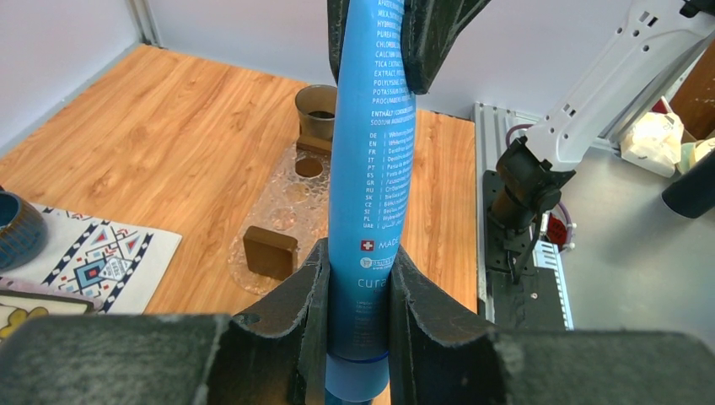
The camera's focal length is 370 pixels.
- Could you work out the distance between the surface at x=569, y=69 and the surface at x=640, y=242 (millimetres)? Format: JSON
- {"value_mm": 349}
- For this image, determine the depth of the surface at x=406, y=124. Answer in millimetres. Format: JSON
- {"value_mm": 96}
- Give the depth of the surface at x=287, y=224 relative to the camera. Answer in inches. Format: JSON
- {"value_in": 20.3}
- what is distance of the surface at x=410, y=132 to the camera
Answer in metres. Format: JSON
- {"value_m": 0.099}
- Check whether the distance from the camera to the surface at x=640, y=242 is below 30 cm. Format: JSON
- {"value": false}
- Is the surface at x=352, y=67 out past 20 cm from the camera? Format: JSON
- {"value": false}
